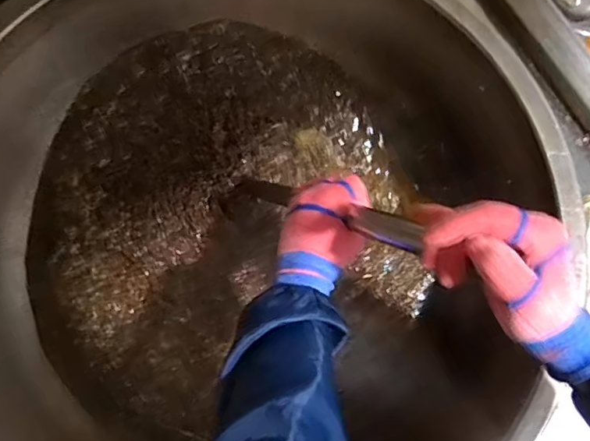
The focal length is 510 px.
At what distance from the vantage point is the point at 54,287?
0.661 meters

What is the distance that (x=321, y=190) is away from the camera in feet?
1.565

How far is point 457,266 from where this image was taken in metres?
0.330

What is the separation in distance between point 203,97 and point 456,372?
50.4 cm

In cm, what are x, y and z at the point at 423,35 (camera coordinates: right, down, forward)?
(16.9, -24.1, 67.7)

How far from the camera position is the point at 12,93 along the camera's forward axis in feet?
2.165

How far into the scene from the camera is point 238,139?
702 mm

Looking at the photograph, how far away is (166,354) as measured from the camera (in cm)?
65.8

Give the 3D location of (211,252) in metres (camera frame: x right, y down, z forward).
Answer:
(-0.111, 0.045, 0.684)

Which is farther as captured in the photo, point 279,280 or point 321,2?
point 321,2

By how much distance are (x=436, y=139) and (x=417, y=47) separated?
125 millimetres

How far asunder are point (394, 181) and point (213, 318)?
0.329 m

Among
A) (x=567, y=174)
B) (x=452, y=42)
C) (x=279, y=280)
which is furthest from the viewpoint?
(x=452, y=42)

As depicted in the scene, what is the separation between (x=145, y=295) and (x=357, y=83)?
1.409 ft

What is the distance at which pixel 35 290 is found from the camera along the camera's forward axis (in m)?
0.655

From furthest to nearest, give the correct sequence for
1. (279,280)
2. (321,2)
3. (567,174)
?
(321,2) → (567,174) → (279,280)

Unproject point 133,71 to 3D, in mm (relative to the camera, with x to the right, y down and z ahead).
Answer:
(-217, -200, 704)

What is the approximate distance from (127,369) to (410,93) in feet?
1.748

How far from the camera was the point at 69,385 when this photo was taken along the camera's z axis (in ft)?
2.077

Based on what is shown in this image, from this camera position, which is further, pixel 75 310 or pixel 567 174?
pixel 75 310

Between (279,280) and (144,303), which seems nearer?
(279,280)

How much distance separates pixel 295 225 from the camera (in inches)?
18.80

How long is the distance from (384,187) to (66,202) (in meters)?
0.442
